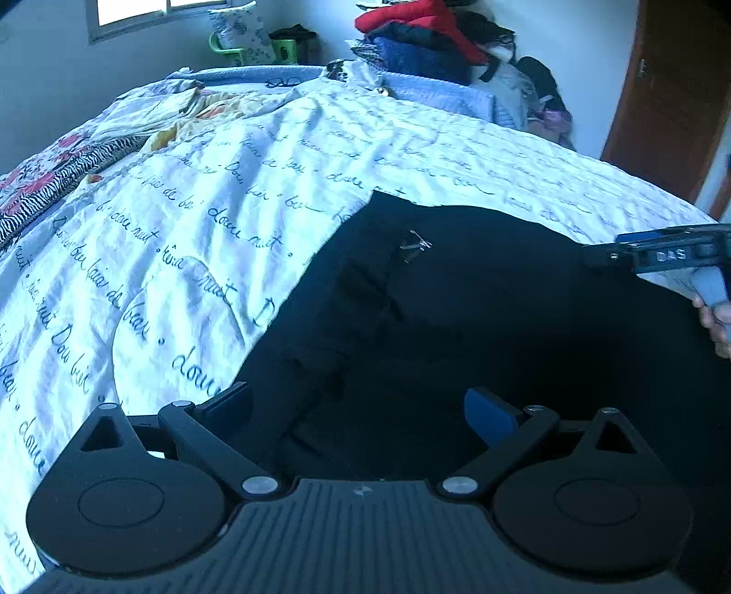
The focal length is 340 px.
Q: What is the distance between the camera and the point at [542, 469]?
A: It's about 0.06 m away.
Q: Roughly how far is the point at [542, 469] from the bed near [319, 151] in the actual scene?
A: Just about 0.46 m.
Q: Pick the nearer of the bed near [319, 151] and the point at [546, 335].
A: The point at [546, 335] sits closer.
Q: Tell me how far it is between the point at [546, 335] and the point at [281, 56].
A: Close to 2.63 m.
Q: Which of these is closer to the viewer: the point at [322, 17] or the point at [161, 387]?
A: The point at [161, 387] is in front.
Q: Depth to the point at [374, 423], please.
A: About 0.19 m from the camera.
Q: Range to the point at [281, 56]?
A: That's 1.94 m.
